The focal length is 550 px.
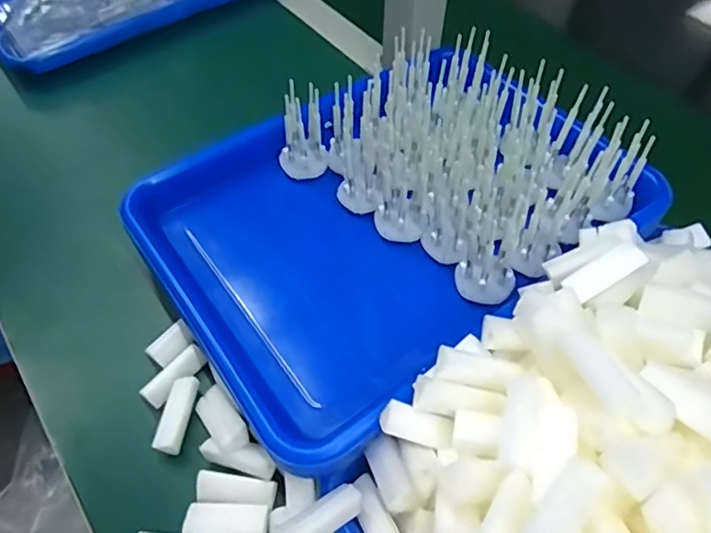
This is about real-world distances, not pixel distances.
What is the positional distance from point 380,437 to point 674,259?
0.683ft

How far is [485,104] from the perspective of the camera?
43.2 centimetres

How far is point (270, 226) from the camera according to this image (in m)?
0.42

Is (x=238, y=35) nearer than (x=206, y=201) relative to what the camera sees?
No

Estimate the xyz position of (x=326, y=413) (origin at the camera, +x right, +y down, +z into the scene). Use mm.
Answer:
(-17, 87, 325)

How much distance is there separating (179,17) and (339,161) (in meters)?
0.33

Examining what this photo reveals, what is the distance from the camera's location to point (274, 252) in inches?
16.18

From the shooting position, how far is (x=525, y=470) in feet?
0.79

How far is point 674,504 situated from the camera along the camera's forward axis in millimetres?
224

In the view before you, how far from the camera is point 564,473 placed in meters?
0.23

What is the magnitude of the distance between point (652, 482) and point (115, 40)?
0.63m

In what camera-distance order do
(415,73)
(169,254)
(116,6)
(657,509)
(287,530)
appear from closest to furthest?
(657,509)
(287,530)
(169,254)
(415,73)
(116,6)

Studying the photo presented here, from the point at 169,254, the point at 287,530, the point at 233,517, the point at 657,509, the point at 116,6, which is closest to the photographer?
the point at 657,509

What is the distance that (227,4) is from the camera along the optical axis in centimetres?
64.7

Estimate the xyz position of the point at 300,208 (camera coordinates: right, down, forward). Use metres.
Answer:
(-0.043, -0.046, 0.436)

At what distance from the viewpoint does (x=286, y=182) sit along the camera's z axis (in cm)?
44.4

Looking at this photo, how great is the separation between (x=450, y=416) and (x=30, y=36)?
0.59 metres

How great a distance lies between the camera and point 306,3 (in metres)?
0.72

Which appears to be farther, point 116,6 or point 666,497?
point 116,6

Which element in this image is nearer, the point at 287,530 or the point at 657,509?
the point at 657,509

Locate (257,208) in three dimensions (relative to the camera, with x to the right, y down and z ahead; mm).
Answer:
(-76, -46, 430)

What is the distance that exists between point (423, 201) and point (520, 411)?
171mm

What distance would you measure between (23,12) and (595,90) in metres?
0.59
